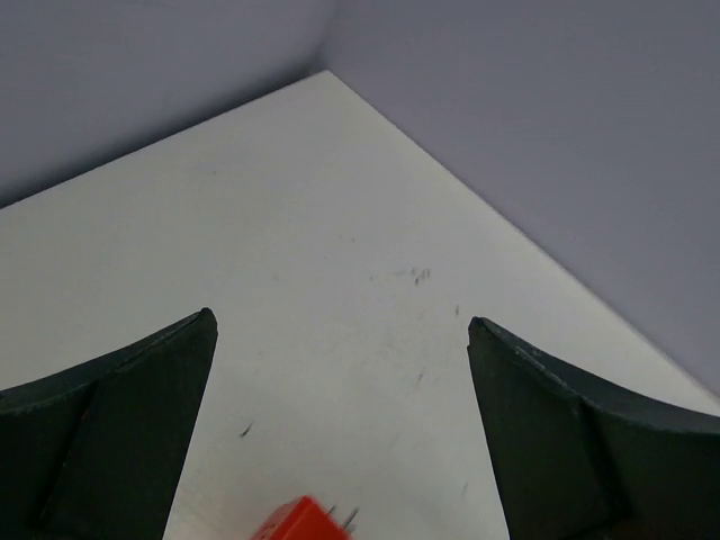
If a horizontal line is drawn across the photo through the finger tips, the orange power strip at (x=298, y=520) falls below it.
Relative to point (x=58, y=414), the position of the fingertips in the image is higher.
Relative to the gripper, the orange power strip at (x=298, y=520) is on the left.
